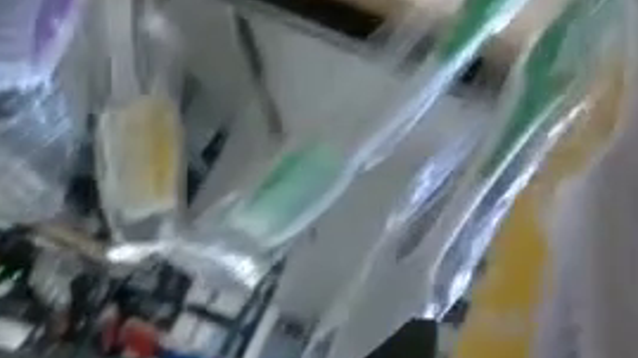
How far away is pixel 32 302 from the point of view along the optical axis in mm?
3825

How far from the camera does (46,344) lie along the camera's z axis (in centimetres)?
377.3

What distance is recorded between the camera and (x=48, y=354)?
12.434 feet

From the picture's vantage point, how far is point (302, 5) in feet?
1.37

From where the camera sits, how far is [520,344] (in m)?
0.25

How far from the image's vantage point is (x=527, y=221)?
0.27 meters

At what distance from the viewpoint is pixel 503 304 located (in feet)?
0.87
